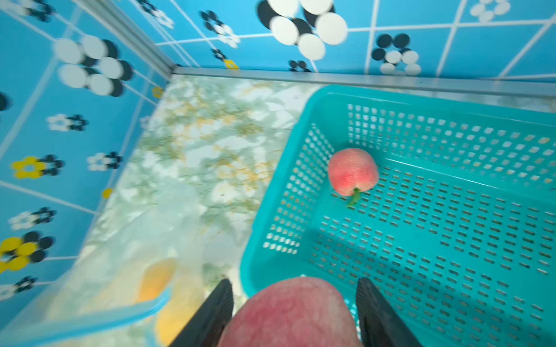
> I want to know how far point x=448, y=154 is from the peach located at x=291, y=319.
30.2 centimeters
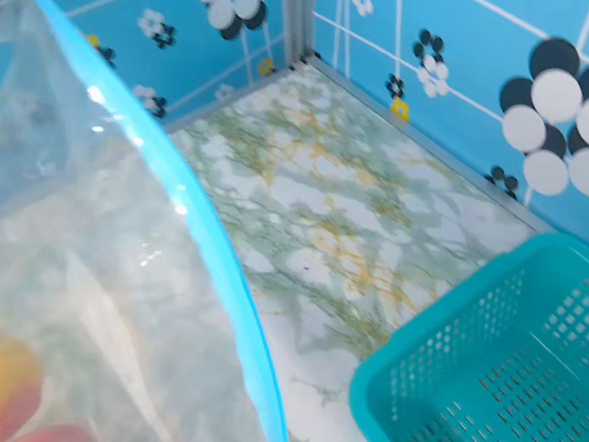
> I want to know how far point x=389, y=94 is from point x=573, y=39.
27.1 centimeters
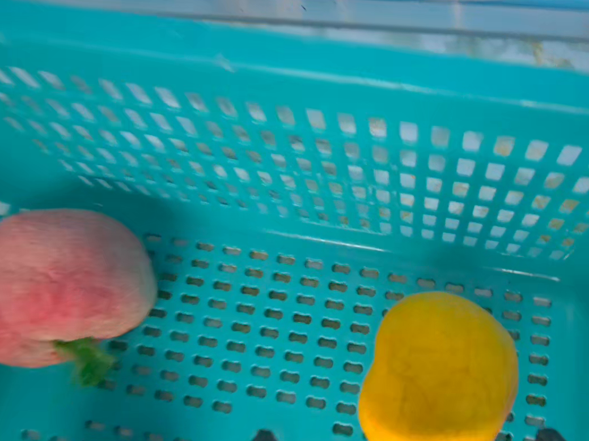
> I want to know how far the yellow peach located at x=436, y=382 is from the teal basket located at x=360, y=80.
9.8 centimeters
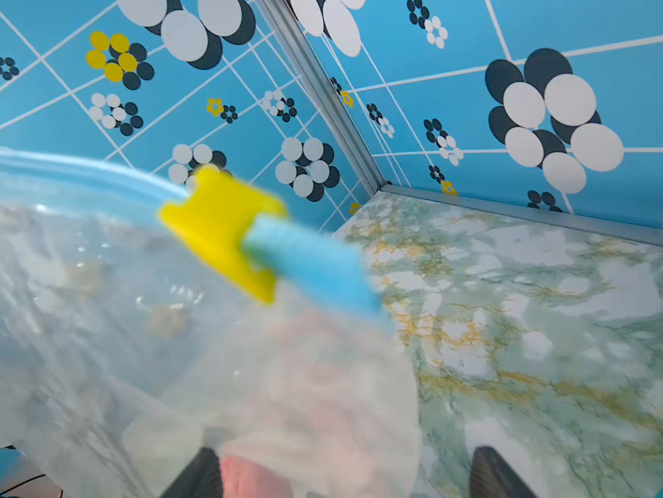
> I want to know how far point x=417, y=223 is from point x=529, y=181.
18.9 centimeters
